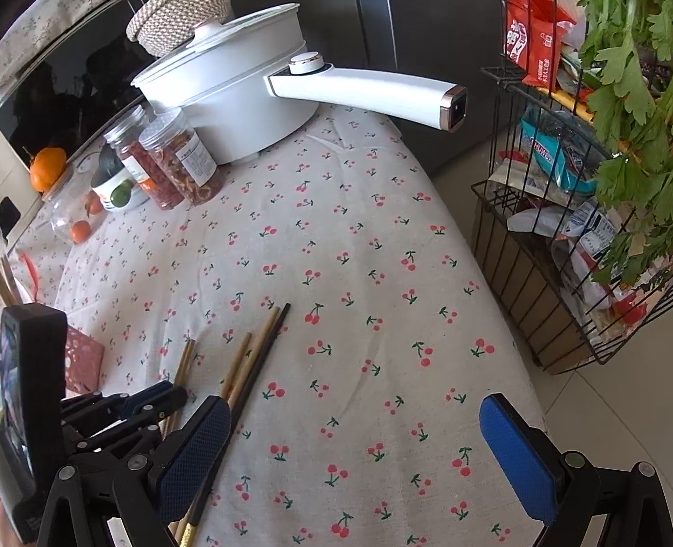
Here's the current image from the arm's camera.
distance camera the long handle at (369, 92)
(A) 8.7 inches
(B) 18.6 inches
A
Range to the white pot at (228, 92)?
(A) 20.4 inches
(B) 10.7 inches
B
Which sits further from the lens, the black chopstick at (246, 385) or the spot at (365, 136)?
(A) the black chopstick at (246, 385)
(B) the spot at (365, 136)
B
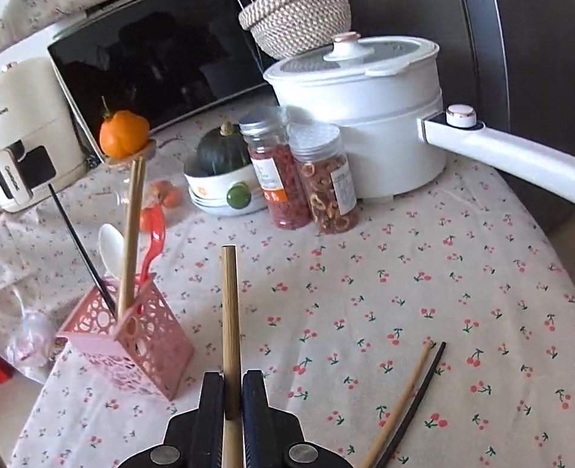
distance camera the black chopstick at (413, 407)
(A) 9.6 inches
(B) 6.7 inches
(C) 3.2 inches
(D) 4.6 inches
A
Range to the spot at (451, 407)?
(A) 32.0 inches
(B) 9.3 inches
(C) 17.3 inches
B
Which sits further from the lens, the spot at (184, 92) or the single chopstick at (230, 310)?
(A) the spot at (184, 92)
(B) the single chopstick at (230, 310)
A
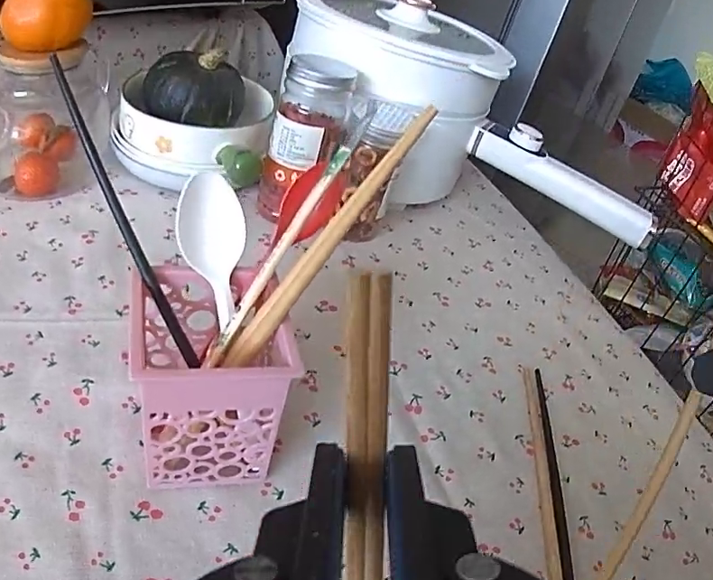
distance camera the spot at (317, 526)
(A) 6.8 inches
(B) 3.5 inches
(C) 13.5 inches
B
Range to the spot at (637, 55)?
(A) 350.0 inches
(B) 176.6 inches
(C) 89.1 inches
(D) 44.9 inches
D
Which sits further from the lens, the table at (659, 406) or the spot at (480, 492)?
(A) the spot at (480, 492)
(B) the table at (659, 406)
B
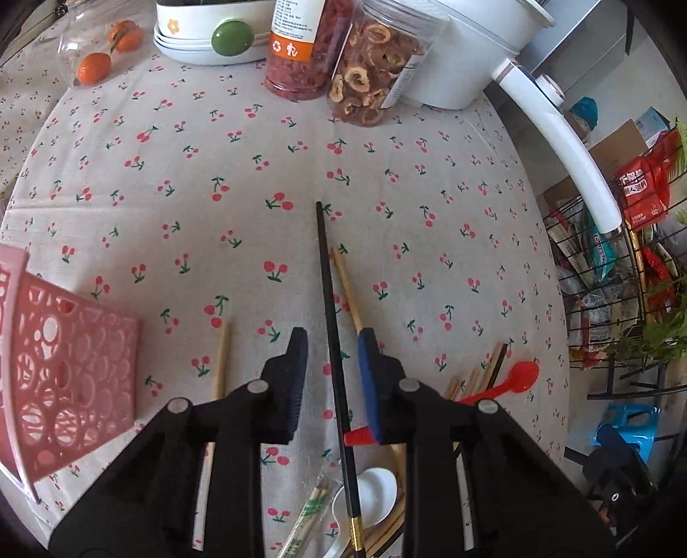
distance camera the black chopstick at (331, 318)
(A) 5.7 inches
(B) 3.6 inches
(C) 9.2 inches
A
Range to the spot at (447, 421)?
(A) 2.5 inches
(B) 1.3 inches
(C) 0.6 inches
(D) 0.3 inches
A
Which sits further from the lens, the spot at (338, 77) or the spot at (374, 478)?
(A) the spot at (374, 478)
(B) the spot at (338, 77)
B
